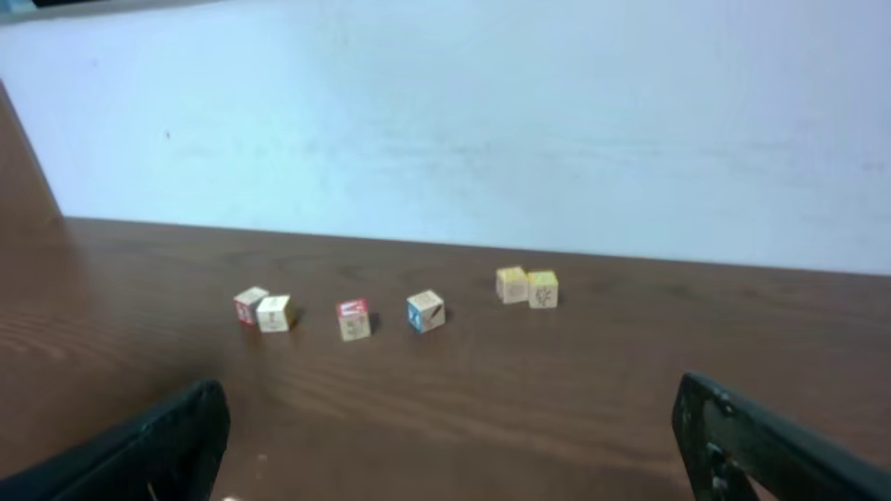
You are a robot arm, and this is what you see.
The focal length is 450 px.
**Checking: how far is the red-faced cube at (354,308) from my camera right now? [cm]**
47.3 cm.

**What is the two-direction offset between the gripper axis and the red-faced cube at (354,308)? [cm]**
9.4 cm to the left / 18.2 cm down.

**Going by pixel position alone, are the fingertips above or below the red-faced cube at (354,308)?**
Below.

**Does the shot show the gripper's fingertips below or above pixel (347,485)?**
Above.

